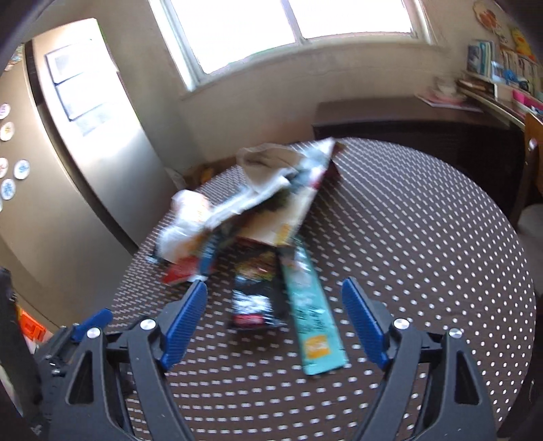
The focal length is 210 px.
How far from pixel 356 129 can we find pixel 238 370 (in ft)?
2.455

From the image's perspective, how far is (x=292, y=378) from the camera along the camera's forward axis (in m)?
0.132

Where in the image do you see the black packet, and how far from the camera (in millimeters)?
(253, 299), 188 millimeters

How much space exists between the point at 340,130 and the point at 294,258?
2.036 feet

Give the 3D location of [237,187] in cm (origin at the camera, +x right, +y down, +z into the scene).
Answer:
(-6.4, -6.7, 36.1)

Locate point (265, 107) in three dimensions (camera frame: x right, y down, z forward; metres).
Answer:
(-0.047, -0.658, 1.042)

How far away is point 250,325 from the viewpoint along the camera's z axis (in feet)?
0.553

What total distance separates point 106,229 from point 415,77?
1627 millimetres

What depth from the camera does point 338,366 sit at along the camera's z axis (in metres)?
0.128

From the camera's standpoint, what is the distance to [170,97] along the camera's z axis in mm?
1066

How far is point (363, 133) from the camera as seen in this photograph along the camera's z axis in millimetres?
643

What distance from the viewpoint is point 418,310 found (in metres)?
0.137

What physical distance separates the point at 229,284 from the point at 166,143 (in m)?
1.526

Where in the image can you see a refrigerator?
[78,153]

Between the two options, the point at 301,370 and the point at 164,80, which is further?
the point at 164,80

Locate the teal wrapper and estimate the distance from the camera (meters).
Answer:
[312,319], 0.164 meters

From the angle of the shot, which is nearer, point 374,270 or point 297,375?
point 297,375

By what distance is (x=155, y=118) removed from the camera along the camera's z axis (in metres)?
1.197

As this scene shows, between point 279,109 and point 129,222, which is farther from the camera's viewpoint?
point 279,109

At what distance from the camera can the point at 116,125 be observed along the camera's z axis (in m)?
0.700

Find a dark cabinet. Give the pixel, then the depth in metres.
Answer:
[407, 126], 0.562 metres
